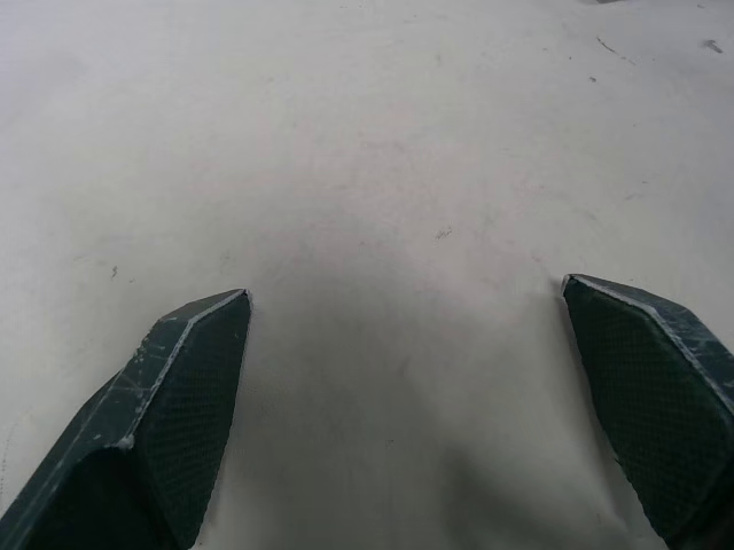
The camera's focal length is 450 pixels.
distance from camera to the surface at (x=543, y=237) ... 0.115 metres
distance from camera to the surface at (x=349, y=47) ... 0.162 metres
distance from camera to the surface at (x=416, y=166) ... 0.127 metres
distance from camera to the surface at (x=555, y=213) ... 0.118 metres
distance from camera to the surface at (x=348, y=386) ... 0.093 metres
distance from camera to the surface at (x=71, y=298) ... 0.107 metres
